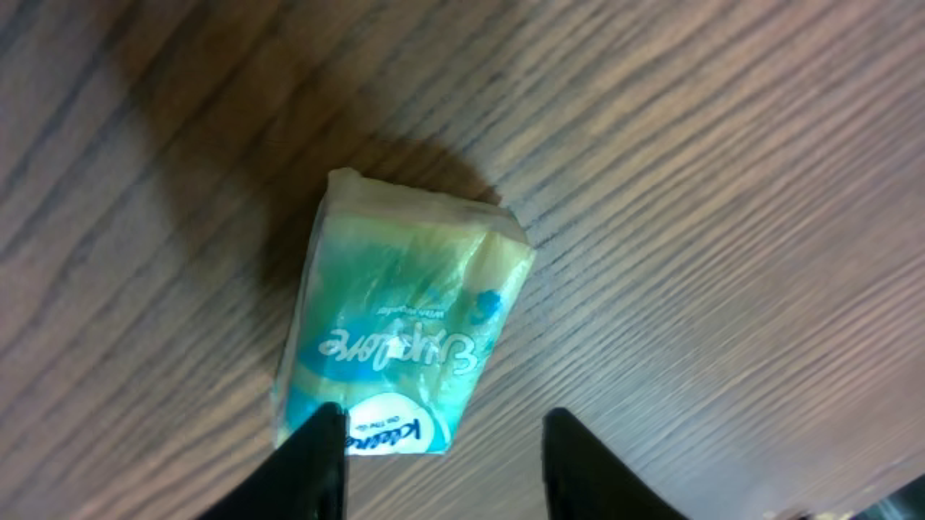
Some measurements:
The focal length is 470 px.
[request] Which way and how far, horizontally and vertically, to line the fingers up with the snack bag at (419, 260)?
1. 0.3 inches to the left / 1.1 inches up 2. 0.3 inches to the left / 1.1 inches down
[reply] 1
